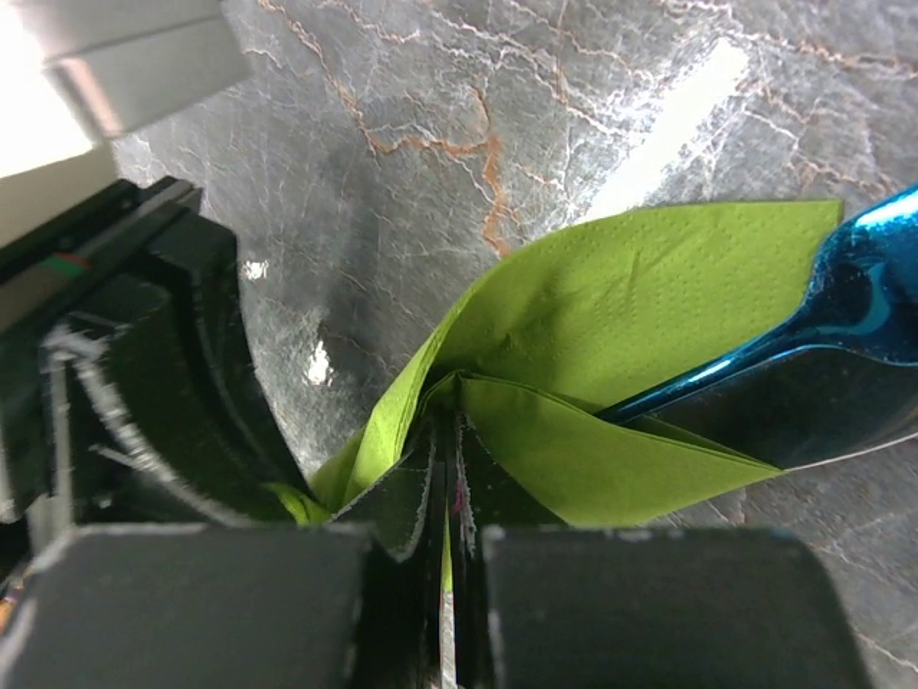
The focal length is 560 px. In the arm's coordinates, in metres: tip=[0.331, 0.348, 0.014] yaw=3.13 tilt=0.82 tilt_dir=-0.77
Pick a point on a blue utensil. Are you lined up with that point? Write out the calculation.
Blue utensil: at (858, 307)
Going straight down, the gripper lands at: (459, 417)
Error right in the image: about 0.082 m
Error up in the image: about 0.045 m
Image right, in the arm's axes = (cos(yaw), sin(yaw)) = (cos(3.13), sin(3.13)) = (-1.000, 0.012)
Image up, in the arm's axes = (-sin(yaw), cos(yaw)) = (-0.012, -1.000)
Move = error right * image right + error up * image up = 0.082 * (-1.000, 0.012) + 0.045 * (-0.012, -1.000) = (-0.083, -0.044) m
Target = tip + move = (0.331, 0.348) + (-0.083, -0.044) = (0.248, 0.304) m
Distance to move = sqrt((-0.083)^2 + (-0.044)^2) = 0.094 m
Lined up (within 0.02 m)? 0.094 >= 0.02, so no
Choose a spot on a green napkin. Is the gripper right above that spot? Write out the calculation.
Green napkin: at (620, 302)
Going straight down, the gripper lands at: (459, 417)
Error right in the image: about 0.044 m
Error up in the image: about 0.040 m
Image right, in the arm's axes = (cos(yaw), sin(yaw)) = (cos(3.13), sin(3.13)) = (-1.000, 0.012)
Image up, in the arm's axes = (-sin(yaw), cos(yaw)) = (-0.012, -1.000)
Move = error right * image right + error up * image up = 0.044 * (-1.000, 0.012) + 0.040 * (-0.012, -1.000) = (-0.044, -0.039) m
Target = tip + move = (0.331, 0.348) + (-0.044, -0.039) = (0.287, 0.309) m
Distance to move = sqrt((-0.044)^2 + (-0.039)^2) = 0.059 m
Lined up (within 0.02 m)? 0.059 >= 0.02, so no
